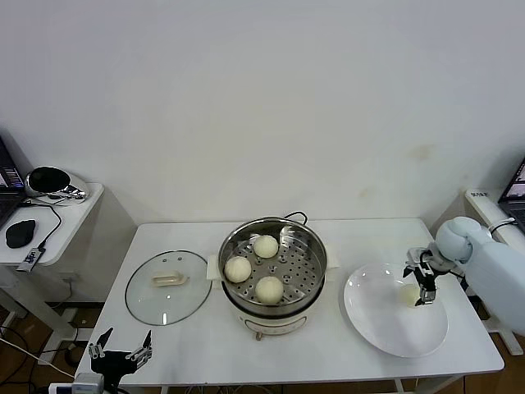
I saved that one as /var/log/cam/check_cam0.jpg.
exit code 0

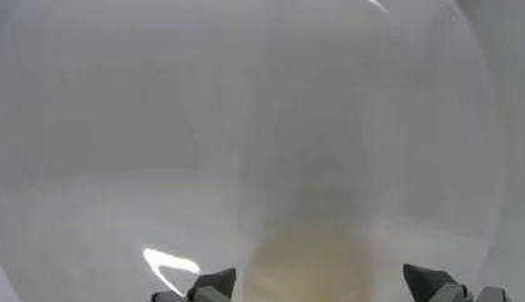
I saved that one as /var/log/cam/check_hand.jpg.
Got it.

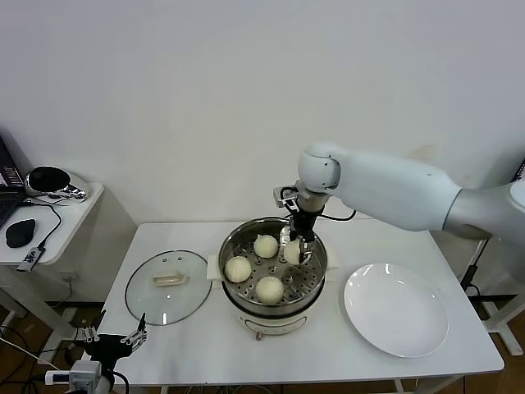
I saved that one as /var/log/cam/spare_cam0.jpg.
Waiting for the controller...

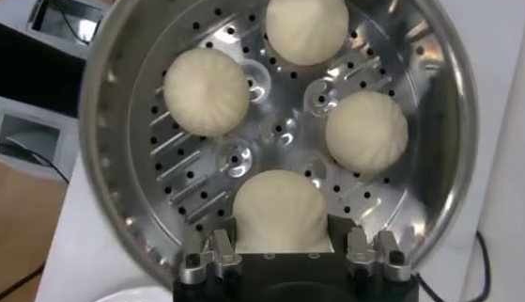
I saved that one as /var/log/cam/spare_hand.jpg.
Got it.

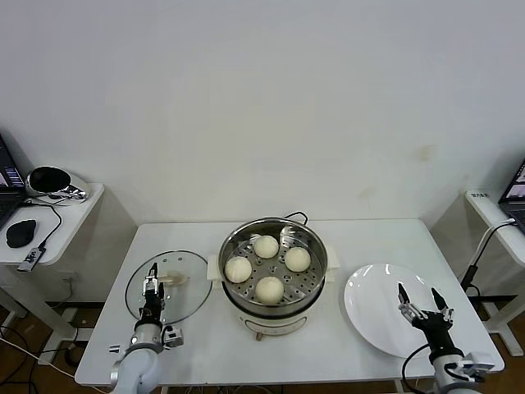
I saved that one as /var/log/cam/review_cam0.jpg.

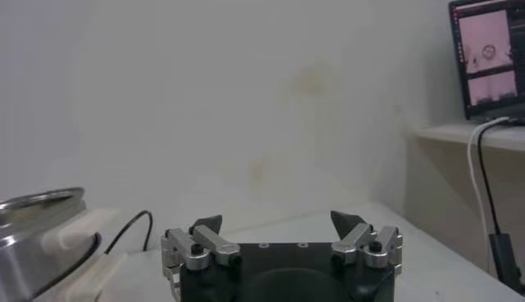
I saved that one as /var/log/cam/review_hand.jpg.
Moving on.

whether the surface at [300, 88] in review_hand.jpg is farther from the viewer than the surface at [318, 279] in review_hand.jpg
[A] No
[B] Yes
B
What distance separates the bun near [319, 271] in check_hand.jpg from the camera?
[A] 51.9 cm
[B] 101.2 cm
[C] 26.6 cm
C
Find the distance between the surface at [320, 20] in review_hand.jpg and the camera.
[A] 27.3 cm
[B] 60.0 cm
B
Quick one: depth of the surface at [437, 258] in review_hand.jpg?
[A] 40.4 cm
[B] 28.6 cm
A
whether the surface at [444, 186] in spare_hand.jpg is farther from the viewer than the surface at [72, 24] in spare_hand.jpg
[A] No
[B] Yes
A
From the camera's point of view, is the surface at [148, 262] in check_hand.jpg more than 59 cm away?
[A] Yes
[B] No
B
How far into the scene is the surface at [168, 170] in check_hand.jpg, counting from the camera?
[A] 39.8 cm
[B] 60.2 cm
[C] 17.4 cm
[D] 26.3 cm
D
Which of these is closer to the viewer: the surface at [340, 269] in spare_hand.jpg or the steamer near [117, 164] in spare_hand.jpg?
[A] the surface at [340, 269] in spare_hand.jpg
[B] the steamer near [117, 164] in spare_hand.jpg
A
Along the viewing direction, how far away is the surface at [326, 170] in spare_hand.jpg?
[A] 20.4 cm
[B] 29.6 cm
B
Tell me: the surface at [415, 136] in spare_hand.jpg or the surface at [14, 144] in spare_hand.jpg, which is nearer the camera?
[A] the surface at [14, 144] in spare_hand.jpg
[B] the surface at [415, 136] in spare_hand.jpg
B
